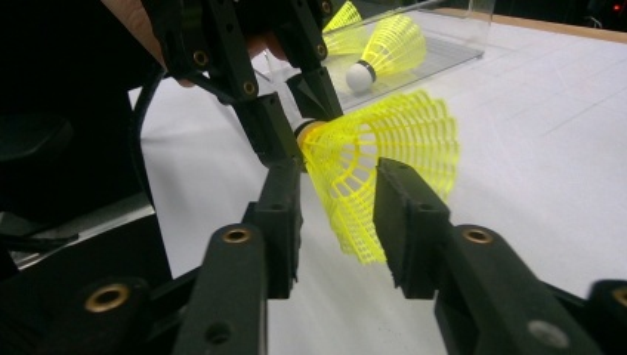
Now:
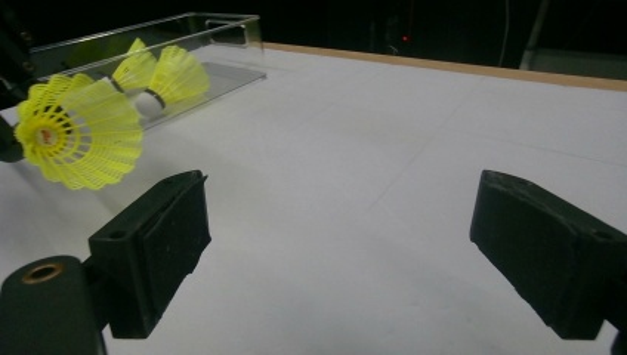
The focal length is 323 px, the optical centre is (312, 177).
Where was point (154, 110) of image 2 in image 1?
[363, 84]
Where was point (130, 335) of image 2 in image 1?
on the gripper
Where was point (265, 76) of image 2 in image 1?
[481, 55]
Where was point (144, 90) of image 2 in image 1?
[357, 61]
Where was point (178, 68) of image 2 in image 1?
[398, 40]
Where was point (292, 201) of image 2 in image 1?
[573, 247]
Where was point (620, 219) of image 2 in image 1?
out of view
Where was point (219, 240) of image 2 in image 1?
hidden
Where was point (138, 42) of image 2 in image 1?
[347, 4]
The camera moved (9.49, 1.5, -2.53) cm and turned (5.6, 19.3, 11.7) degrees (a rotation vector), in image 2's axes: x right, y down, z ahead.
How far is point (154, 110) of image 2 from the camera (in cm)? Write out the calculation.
Same point in image 1: (363, 84)
Lens distortion: small
Corrected for the turn = (363, 84) rotated by (-5.6, -19.3, -11.7) degrees = (237, 119)
Shift in x = 237 - 154 = 83 px
Pixels from centre = 237 - 312 = -75 px
Depth = (focal length * move right - pixels from centre * move ahead) / shift = (323 * 9.49 - (-75) * (-2.53)) / 83 = (3065.27 - 189.75) / 83 = 2875.52 / 83 = 34.6 cm
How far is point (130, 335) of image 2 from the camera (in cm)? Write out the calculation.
Same point in image 1: it moves with the camera, so can't triangulate
Depth by eye ≈ 6.7 cm
